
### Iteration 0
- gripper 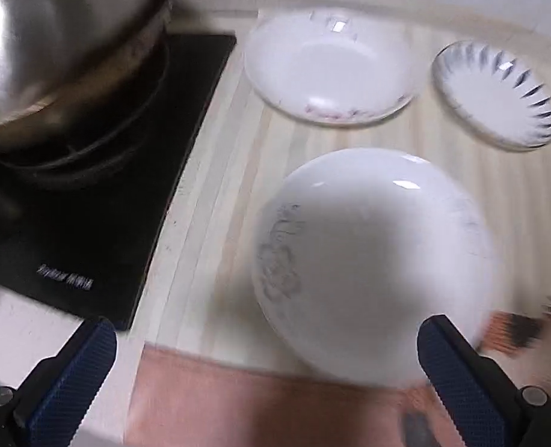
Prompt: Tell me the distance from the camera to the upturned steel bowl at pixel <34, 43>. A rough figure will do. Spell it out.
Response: Two hundred four millimetres

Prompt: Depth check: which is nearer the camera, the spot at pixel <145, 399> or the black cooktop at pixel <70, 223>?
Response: The spot at pixel <145, 399>


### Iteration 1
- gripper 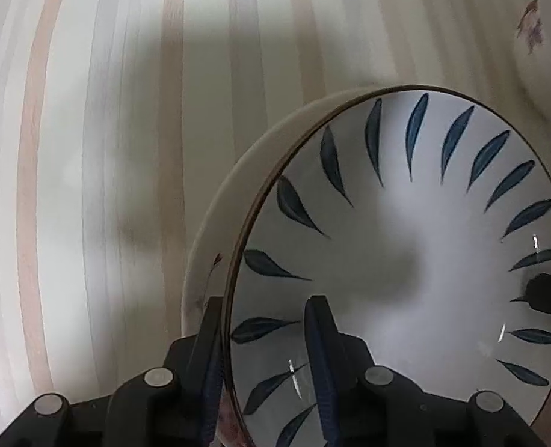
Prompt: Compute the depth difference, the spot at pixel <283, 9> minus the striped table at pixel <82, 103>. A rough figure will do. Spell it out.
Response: Thirty-two millimetres

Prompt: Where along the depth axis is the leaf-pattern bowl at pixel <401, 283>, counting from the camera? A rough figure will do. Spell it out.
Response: One hundred seventy-three millimetres

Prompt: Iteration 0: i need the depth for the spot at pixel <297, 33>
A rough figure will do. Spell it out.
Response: Four hundred fifty-two millimetres


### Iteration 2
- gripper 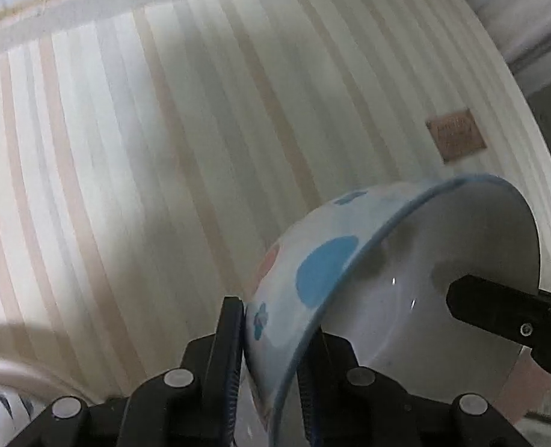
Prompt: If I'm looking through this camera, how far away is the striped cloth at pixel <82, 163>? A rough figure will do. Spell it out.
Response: Two hundred forty-five millimetres

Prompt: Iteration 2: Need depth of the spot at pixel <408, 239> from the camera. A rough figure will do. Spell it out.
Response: One hundred forty-two millimetres

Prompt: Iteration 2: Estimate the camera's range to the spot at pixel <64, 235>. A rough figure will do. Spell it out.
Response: Two hundred thirty-three millimetres

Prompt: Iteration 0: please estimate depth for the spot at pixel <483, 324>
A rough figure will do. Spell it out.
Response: Two hundred sixty-seven millimetres

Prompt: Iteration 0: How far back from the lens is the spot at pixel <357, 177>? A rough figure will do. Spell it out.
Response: Three hundred fifty-four millimetres

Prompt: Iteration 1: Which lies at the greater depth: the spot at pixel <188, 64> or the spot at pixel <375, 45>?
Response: The spot at pixel <375, 45>

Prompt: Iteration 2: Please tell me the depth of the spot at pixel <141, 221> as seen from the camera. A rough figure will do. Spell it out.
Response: Two hundred forty-nine millimetres

